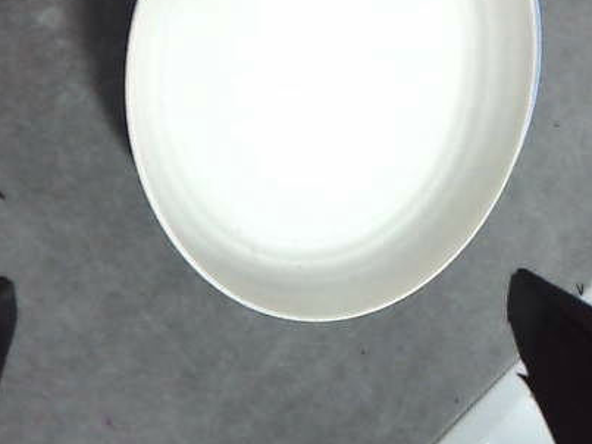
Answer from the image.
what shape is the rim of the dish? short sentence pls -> The rim looks like a rounded oval, cut off by the top of the frame.
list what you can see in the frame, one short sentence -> A white dish on a grey surface, dark gripper tips at the left and right edges, and part of something white in the bottom right corner.
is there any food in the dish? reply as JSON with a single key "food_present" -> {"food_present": false}
From the wrist camera, does the white plate at (337, 65) show up left or right of the gripper? -> It's right for the white plate at (337, 65).
